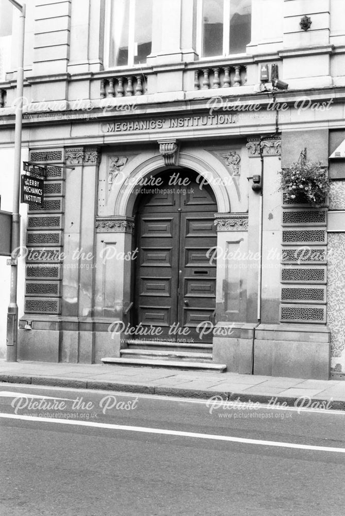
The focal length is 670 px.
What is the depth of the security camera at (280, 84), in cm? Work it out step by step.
Edges: (272, 81), (287, 88)
Actual span ≈ 33.5 cm
Apparent span = √((287 - 272)² + (88 - 81)²) = 17 px
Distance from the camera = focal length × actual span / apparent span = 670 × 33.5 / 17 = 1320.3 cm
